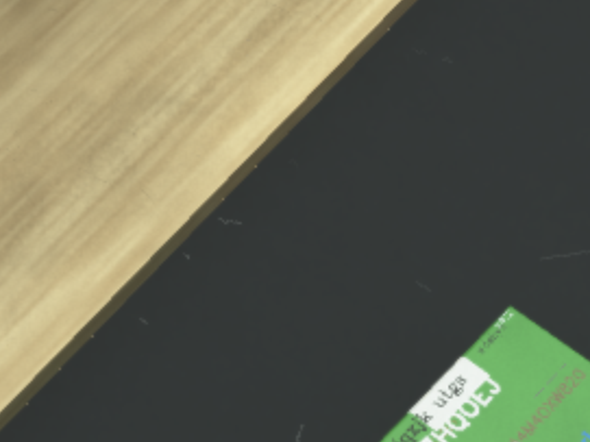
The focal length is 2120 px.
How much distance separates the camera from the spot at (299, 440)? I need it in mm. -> ~560 mm
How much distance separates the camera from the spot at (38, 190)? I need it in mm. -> ~592 mm
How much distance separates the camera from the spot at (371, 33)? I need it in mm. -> ~629 mm
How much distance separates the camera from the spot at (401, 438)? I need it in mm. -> ~517 mm
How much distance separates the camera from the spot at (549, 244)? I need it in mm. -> ~598 mm
